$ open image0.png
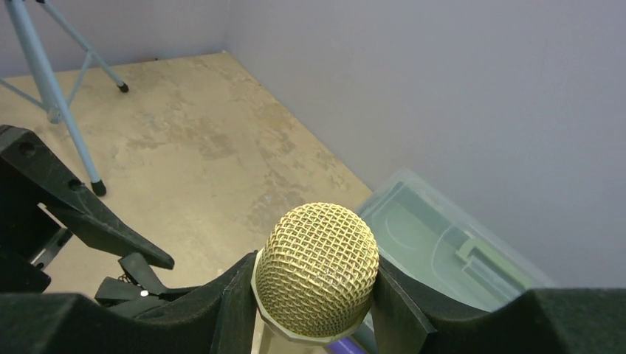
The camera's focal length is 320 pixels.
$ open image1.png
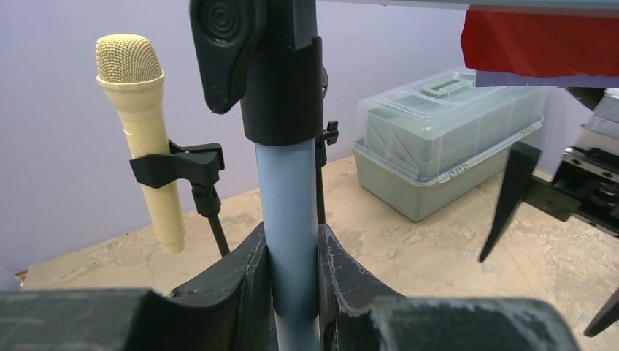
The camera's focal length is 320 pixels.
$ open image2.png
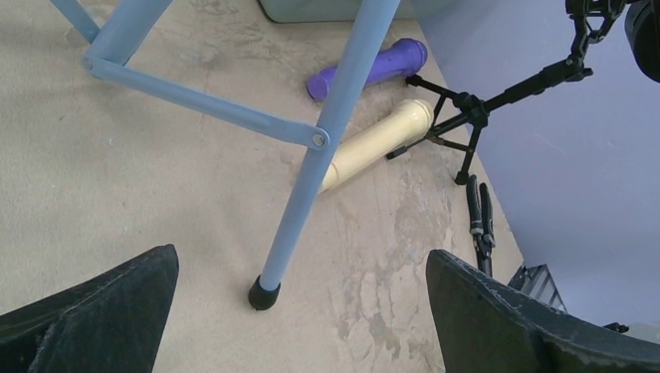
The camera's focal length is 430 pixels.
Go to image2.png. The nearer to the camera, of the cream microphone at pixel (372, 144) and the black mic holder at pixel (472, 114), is the cream microphone.
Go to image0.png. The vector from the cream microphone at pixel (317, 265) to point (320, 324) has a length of 0.8 inches.
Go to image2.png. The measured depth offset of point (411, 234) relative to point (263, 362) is 7.5 inches.
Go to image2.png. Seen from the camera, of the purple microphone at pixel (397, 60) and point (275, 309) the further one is the purple microphone at pixel (397, 60).
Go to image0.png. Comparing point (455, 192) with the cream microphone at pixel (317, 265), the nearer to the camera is the cream microphone at pixel (317, 265).
